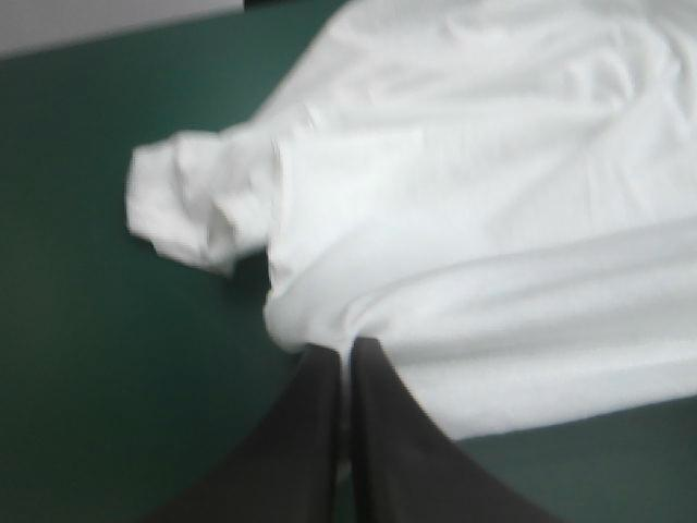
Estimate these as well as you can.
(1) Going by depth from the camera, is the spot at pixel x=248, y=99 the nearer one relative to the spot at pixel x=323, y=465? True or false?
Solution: false
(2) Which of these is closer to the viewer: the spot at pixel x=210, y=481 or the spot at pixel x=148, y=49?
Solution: the spot at pixel x=210, y=481
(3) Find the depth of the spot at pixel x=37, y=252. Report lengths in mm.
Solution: 332 millimeters
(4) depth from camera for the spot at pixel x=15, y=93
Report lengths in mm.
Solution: 391 millimeters
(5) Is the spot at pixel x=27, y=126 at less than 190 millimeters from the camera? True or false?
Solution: false
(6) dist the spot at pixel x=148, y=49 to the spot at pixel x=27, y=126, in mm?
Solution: 102 millimeters
